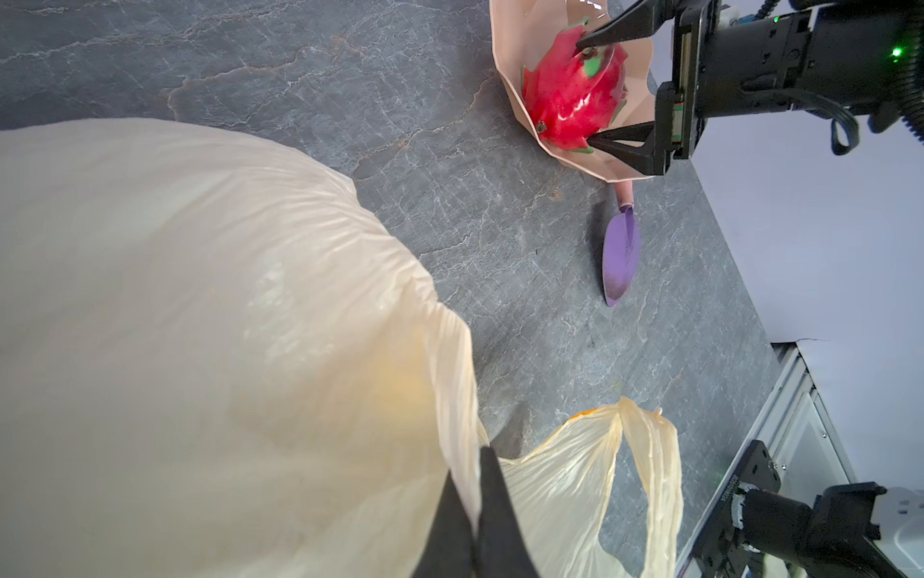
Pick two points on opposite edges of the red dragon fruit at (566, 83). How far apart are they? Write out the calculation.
Real size ≈ 8.9 cm
Edges: (536, 66), (615, 113)
Size in pixels = √((615 − 536)² + (113 − 66)²) = 92 px
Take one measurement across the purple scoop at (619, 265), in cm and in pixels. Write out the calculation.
Real size ≈ 10.7 cm
Edges: (616, 302), (626, 206)
Size in pixels = √((626 − 616)² + (302 − 206)²) = 97 px
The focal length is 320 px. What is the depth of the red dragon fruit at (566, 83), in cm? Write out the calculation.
Depth = focal length × real size / size in pixels = 320 × 8.9 / 92 = 31.0 cm
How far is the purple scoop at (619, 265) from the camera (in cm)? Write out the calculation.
Depth = focal length × real size / size in pixels = 320 × 10.7 / 97 = 35.3 cm
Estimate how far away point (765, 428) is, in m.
0.482
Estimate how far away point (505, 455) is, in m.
0.289
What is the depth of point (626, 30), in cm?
24.5
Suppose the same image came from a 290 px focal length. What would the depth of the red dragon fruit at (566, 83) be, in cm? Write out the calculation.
Depth = focal length × real size / size in pixels = 290 × 8.9 / 92 = 28.1 cm
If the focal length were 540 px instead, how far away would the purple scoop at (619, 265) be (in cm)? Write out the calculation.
Depth = focal length × real size / size in pixels = 540 × 10.7 / 97 = 59.6 cm
